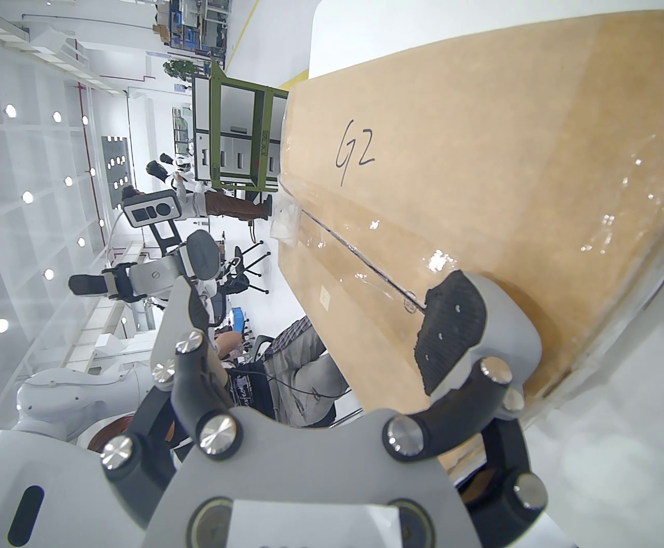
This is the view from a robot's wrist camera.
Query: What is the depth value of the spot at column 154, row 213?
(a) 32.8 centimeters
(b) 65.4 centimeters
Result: (a)
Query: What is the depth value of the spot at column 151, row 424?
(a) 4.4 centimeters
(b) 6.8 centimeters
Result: (b)
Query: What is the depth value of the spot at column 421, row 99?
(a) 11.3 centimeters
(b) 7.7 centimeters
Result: (a)
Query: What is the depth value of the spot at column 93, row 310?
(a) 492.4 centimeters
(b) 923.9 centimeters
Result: (a)
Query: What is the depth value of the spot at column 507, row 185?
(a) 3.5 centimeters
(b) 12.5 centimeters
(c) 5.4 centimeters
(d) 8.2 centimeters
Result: (d)
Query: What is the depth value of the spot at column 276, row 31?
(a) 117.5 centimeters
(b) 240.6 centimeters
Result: (b)
